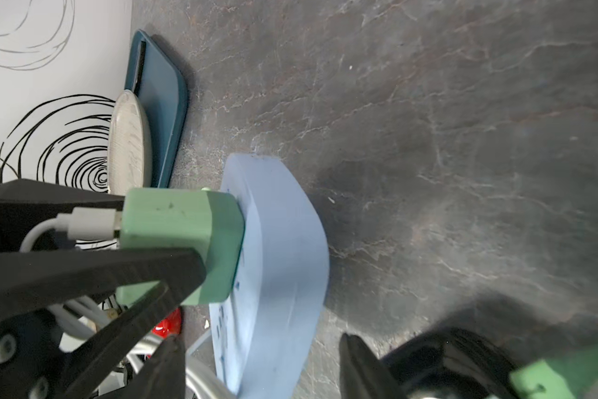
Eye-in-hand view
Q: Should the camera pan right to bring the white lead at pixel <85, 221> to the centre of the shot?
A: No
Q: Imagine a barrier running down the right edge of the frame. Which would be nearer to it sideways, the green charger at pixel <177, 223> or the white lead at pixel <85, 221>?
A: The green charger
